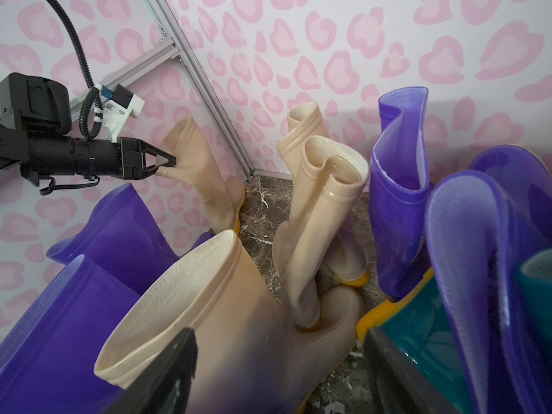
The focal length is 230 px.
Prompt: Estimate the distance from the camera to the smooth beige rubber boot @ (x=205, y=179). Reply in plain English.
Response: The depth is 513mm.

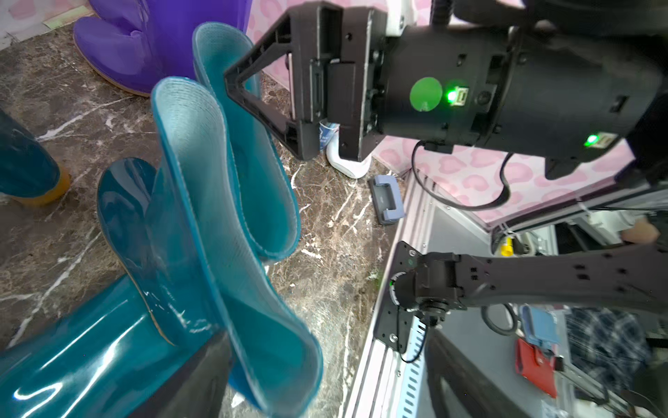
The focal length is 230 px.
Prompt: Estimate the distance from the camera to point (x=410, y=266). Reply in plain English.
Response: The depth is 513mm.

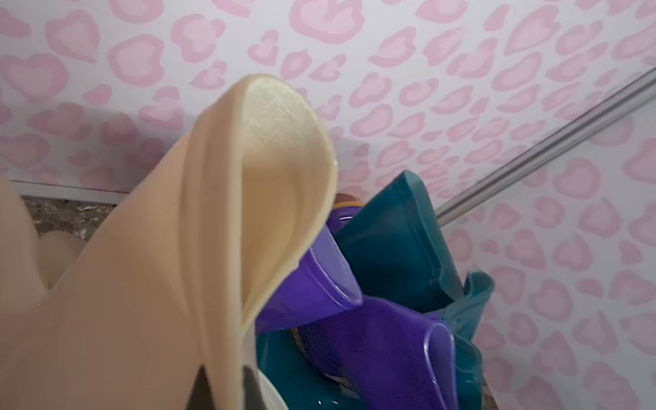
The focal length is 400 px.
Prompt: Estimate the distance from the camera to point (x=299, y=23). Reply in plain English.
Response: The depth is 463mm.

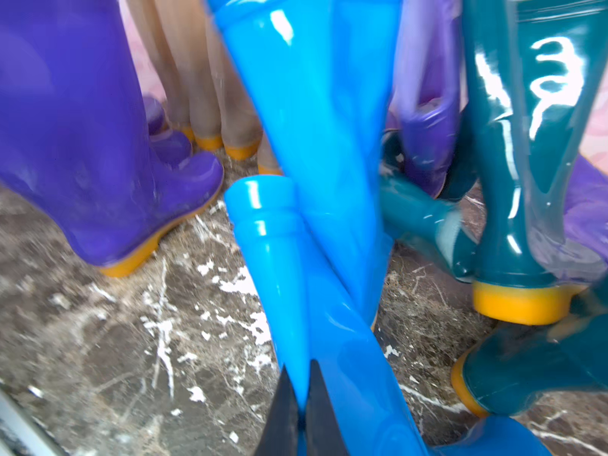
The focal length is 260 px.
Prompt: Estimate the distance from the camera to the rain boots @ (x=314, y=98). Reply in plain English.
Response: The depth is 138mm.

